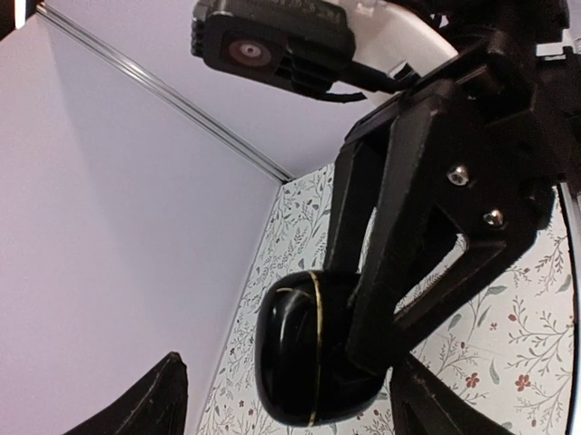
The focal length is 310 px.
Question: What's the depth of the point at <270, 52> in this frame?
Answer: Roughly 9.4 centimeters

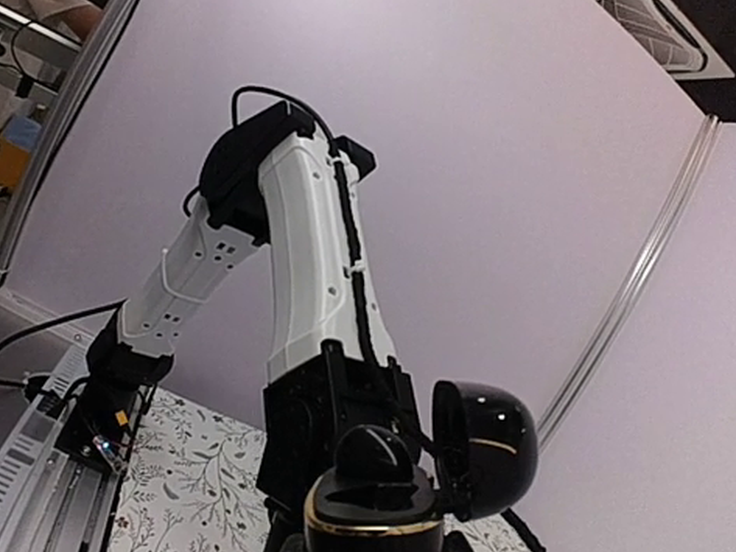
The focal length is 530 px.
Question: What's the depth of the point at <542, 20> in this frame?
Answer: Roughly 80.1 centimeters

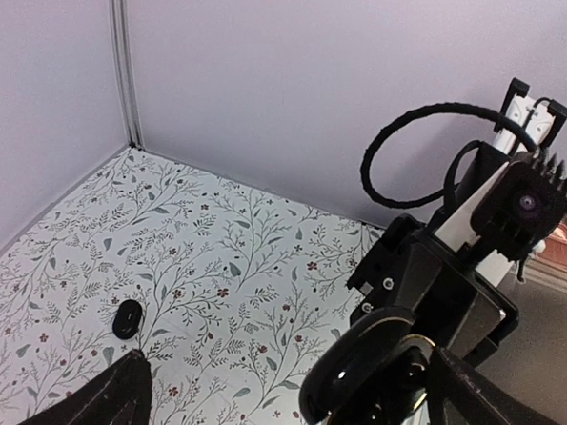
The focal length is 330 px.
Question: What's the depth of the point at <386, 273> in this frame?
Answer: Roughly 18.5 centimeters

